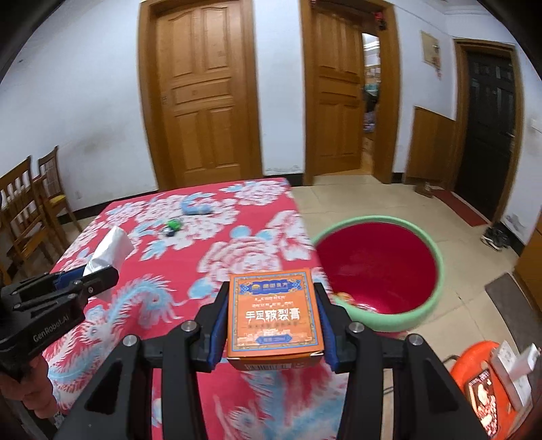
As far as I can tell, the red tub at (430, 305) is 0.21 m from the camera.
As the crow flies, the red tub at (430, 305) to the orange box at (274, 315) is 0.25 m.
From where the picture was taken, the spot at (316, 328) is about 0.08 m away.
Relative to the camera, the orange box at (274, 315) sits at a depth of 0.09 m.
The distance between the camera and the spot at (422, 211) comes out to 1.42 m.
The distance from the spot at (433, 124) to the spot at (388, 115) is 0.57 m.
From the lens, the spot at (433, 124) is about 1.43 m away.
Measured from the camera, the closer of the spot at (388, 115) and the spot at (286, 189) is the spot at (286, 189).
